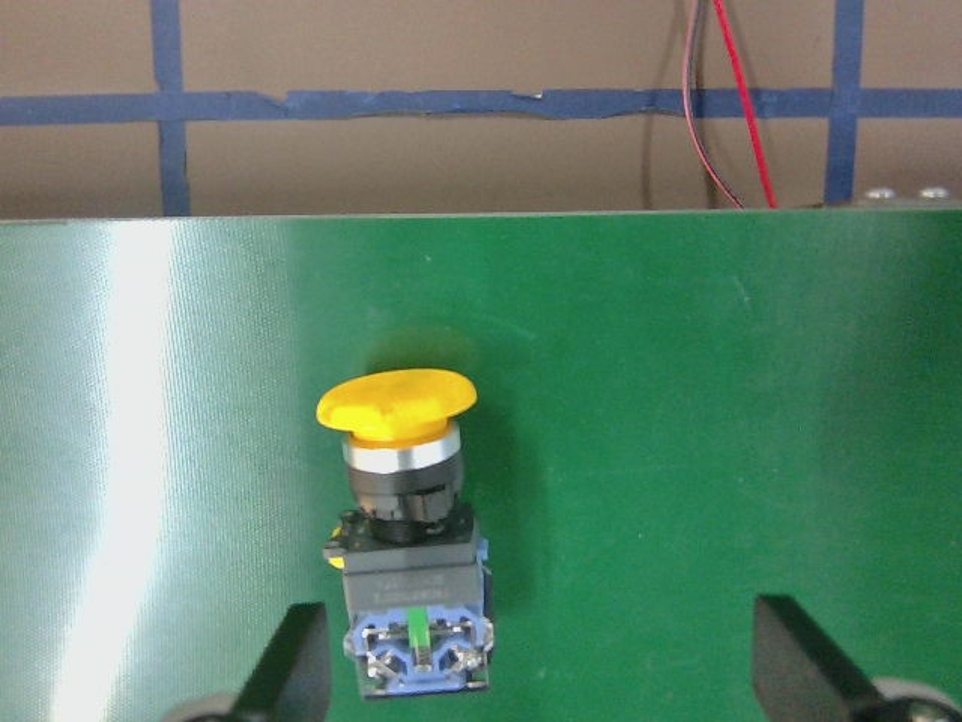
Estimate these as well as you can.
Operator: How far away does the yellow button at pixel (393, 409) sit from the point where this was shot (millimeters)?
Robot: approx. 164mm
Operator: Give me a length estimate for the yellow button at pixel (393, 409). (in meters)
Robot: approx. 0.037m
